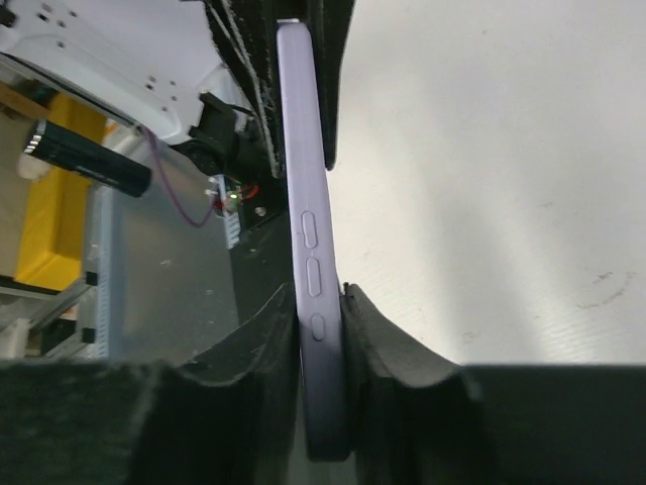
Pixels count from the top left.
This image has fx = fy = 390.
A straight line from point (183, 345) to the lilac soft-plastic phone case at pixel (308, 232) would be 53 cm long.
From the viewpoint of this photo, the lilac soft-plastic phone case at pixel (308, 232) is 11 cm away.
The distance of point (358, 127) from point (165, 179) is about 43 cm.
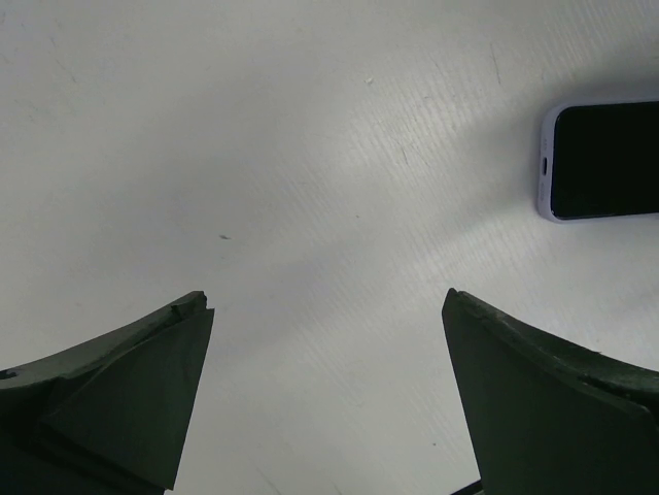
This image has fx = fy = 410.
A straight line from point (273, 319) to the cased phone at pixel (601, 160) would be 24 cm long.
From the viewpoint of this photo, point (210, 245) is 27 cm away.
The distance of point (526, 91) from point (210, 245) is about 22 cm.
